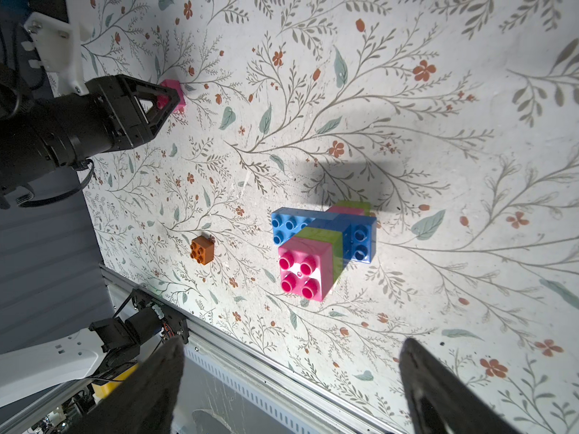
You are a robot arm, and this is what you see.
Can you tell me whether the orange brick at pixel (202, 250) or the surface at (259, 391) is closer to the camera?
The orange brick at pixel (202, 250)
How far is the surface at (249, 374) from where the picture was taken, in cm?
About 45.3 centimeters
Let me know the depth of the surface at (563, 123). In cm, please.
About 15.4 centimeters
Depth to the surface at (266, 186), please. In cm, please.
About 30.5 centimeters
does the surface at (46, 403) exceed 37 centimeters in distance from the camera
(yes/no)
Yes
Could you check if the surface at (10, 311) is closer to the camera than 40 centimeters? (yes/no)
No
